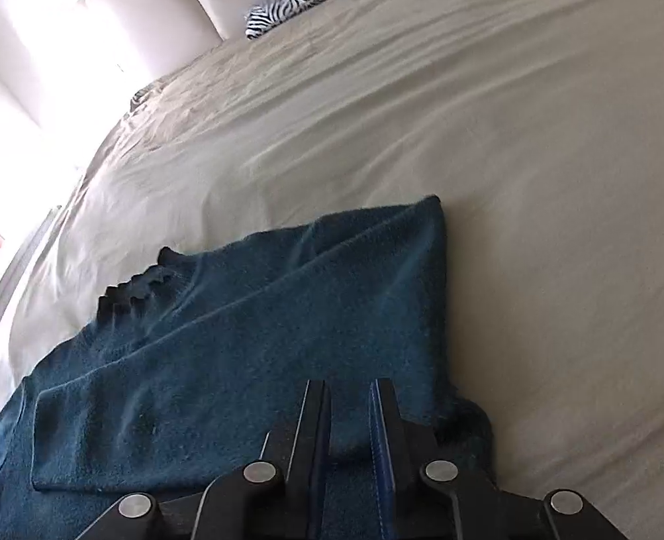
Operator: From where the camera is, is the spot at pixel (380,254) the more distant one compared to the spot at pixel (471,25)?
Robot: Nope
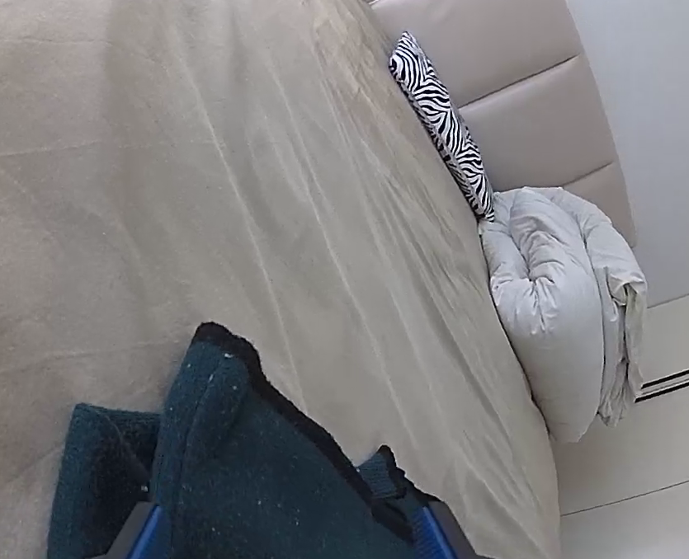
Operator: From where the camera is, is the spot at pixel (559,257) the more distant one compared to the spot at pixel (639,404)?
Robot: Nope
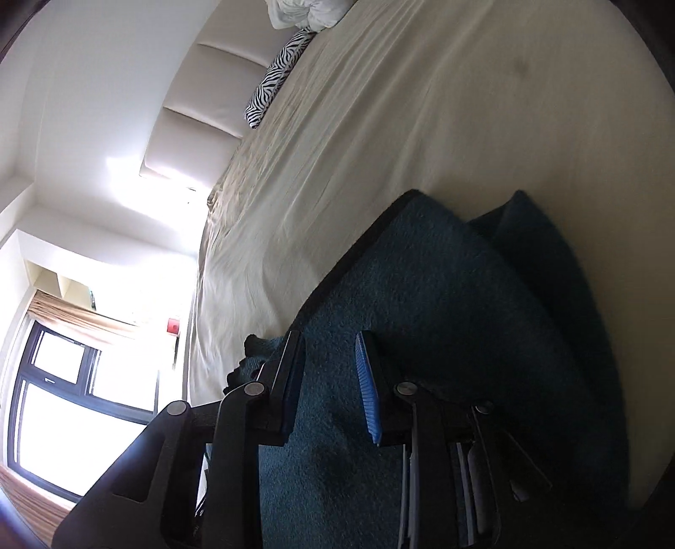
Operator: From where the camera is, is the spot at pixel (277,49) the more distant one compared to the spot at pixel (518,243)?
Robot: Yep
